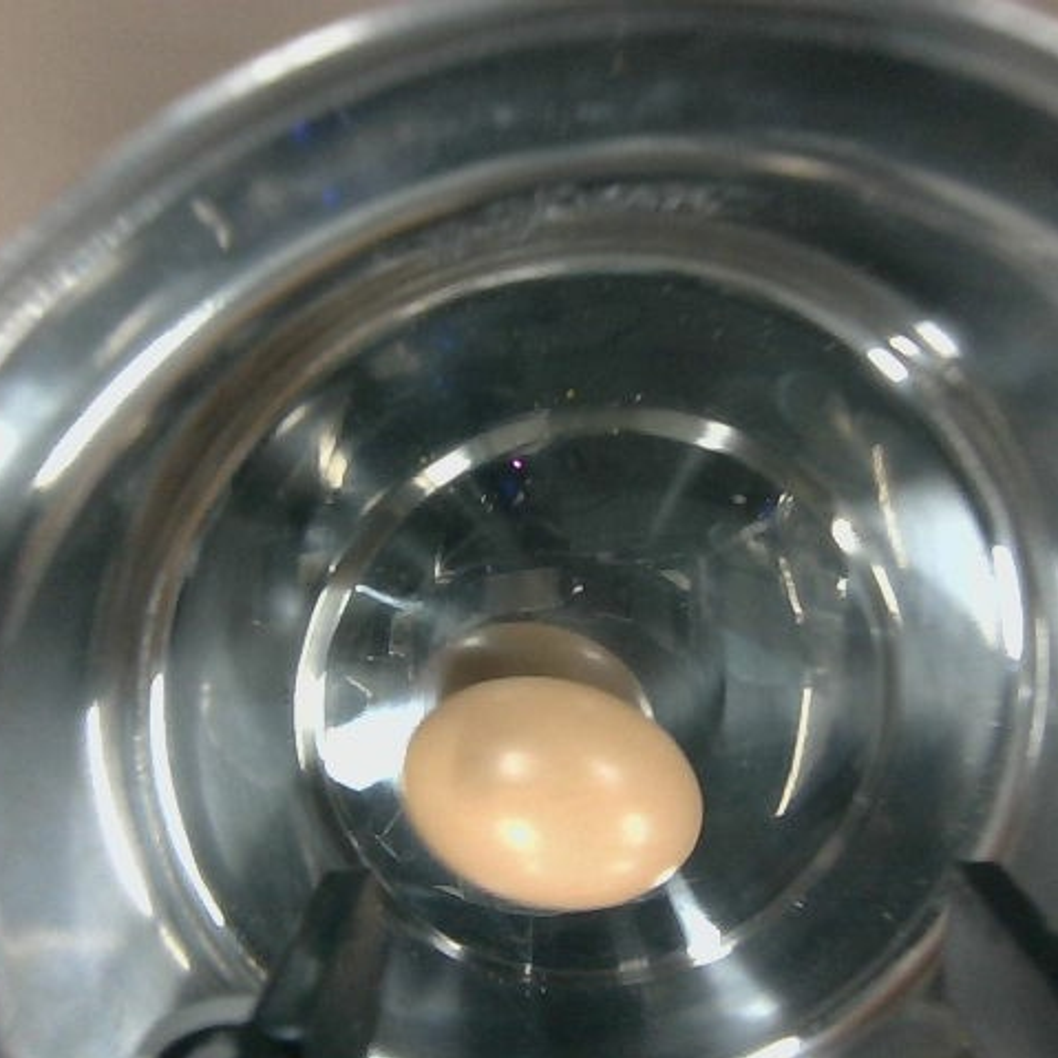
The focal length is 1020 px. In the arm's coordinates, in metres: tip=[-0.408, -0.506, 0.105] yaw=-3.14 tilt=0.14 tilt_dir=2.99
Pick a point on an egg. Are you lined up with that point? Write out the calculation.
Egg: pixel (548, 794)
Going straight down, the gripper lands at: (621, 820)
Error right in the picture ≈ -0.013 m
Error up in the picture ≈ 0.006 m
Picture right, in the arm's axes = (cos(yaw), sin(yaw)) = (cos(-3.14), sin(-3.14)) = (-1.000, -0.002)
Picture up, in the arm's axes = (-sin(yaw), cos(yaw)) = (0.002, -1.000)
Move = error right · picture right + error up · picture up = -0.013 · (-1.000, -0.002) + 0.006 · (0.002, -1.000) = (0.013, -0.006) m
Target = tip + move = (-0.408, -0.506) + (0.013, -0.006) = (-0.395, -0.512) m
Length of the move = √(0.013² + (-0.006)²) = 0.014 m
Lined up (within 0.02 m)? 0.014 < 0.02, so yes
